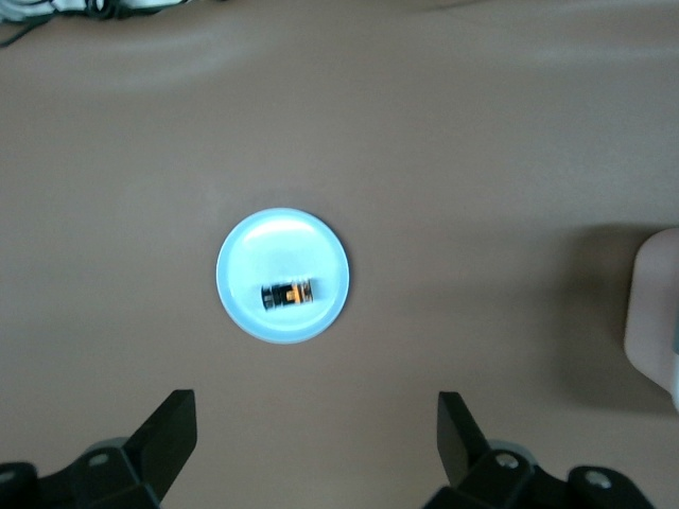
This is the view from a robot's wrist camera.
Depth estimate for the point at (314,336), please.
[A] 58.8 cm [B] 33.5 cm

A

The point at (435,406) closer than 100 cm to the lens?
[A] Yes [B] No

A

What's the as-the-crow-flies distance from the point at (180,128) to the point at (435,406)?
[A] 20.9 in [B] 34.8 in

A

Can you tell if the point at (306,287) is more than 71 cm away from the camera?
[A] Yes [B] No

B

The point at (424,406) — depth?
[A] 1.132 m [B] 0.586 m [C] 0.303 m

B

